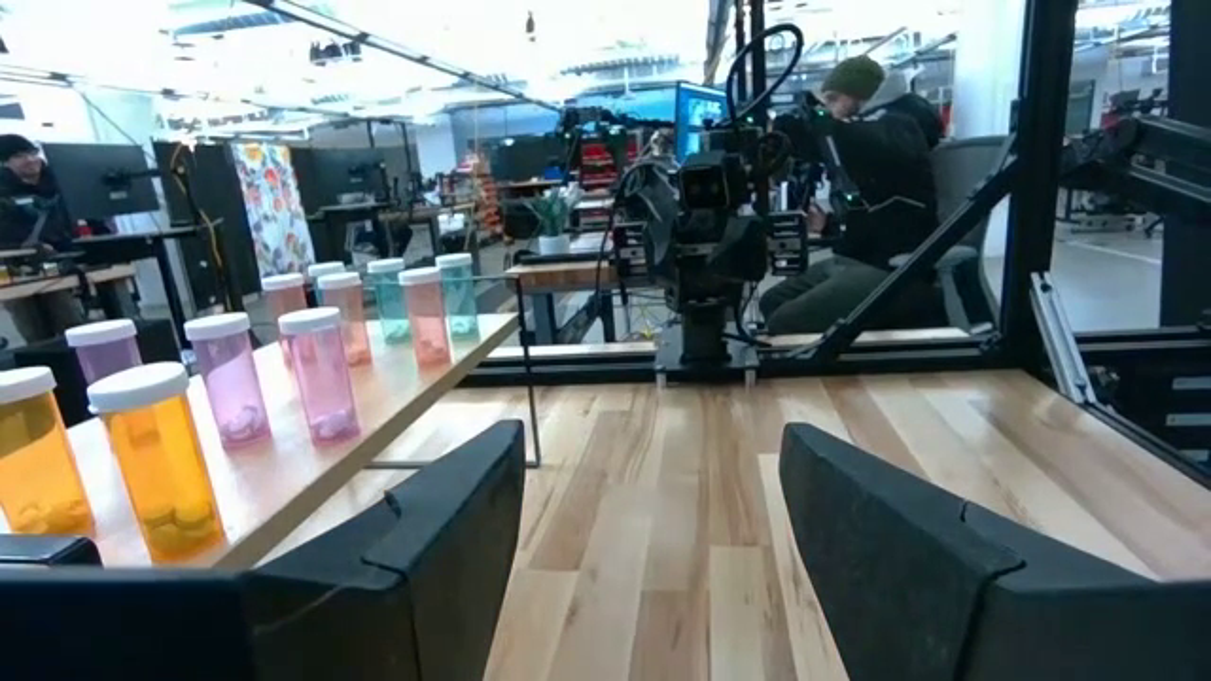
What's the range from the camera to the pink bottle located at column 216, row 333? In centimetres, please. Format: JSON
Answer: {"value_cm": 27.2}
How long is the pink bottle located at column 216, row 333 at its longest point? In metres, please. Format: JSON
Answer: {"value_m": 0.059}
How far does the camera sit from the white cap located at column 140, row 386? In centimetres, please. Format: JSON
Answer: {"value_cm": 19.0}
